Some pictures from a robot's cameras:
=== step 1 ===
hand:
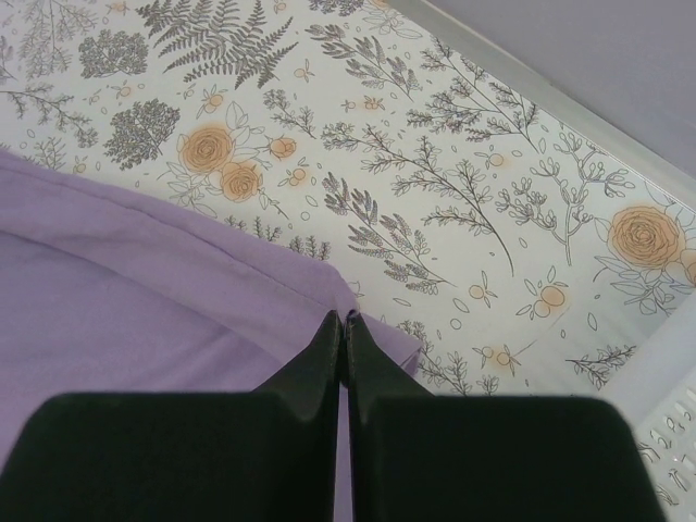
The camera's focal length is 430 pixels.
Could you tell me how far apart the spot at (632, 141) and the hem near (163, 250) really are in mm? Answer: Approximately 298 mm.
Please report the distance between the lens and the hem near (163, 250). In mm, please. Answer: Approximately 249 mm.
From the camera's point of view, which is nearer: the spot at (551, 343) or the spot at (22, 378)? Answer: The spot at (551, 343).
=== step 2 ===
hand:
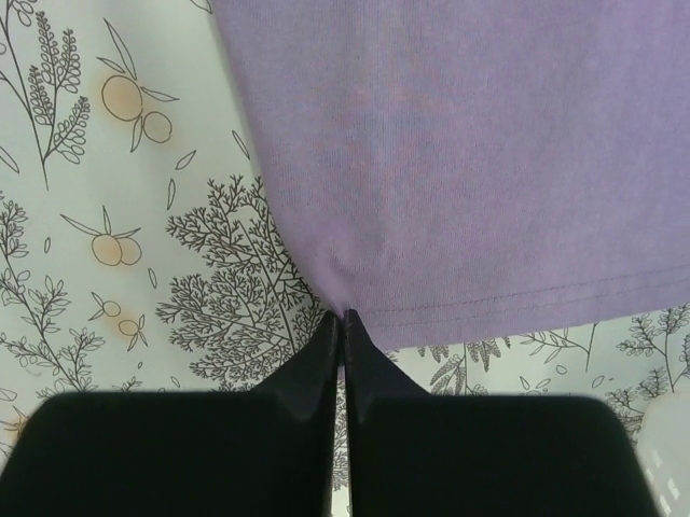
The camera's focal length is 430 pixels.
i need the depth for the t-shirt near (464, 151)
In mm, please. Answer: Approximately 129 mm.
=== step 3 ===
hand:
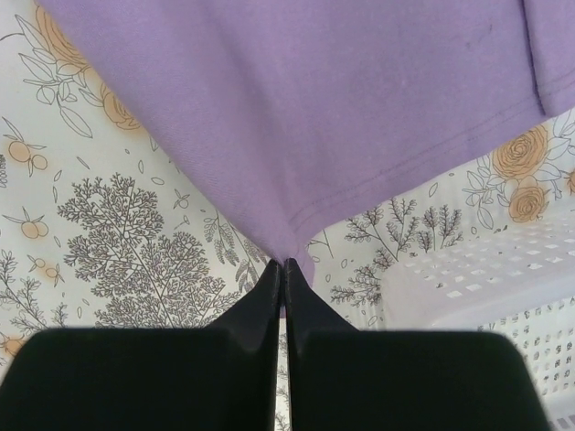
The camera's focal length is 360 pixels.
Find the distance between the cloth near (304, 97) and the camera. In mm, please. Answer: Approximately 205 mm.
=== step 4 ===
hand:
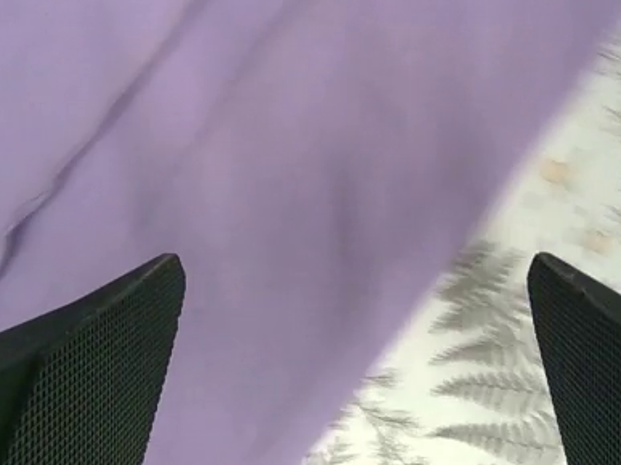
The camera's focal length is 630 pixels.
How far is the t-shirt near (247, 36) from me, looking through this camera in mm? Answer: Approximately 251 mm.
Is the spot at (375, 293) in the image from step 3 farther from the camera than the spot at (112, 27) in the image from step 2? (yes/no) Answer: Yes.
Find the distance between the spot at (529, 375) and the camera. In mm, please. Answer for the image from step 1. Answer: Approximately 230 mm.
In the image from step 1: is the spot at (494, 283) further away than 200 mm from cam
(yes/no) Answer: Yes.
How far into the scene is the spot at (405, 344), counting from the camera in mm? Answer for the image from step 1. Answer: Approximately 233 mm.
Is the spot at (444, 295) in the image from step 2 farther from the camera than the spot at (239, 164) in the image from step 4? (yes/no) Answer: No.
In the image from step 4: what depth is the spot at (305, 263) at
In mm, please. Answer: Approximately 260 mm.
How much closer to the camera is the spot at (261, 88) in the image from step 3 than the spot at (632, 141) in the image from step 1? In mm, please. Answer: 68 mm.
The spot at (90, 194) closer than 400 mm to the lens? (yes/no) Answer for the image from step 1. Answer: Yes.
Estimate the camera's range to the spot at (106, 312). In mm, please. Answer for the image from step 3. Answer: Approximately 242 mm.
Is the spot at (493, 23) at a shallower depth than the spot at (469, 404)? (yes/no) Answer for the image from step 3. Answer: No.
